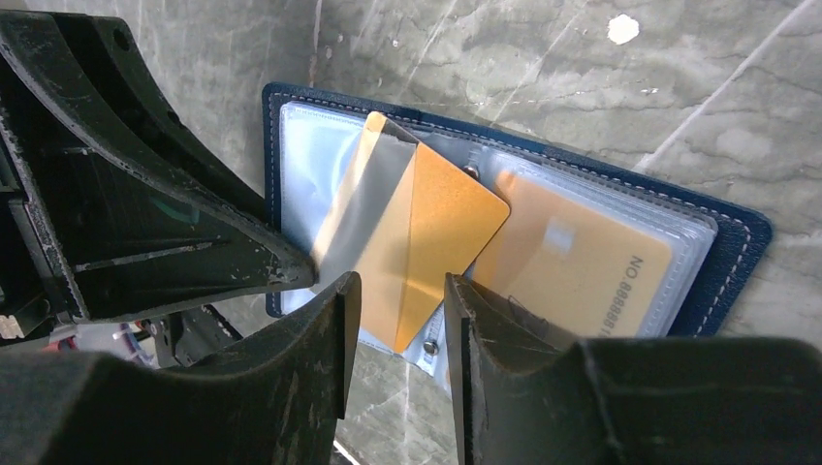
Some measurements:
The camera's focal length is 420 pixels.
Compute the lateral displacement of the card holder at column 743, row 227 from the center of the fingertips.
Answer: Right: 82mm
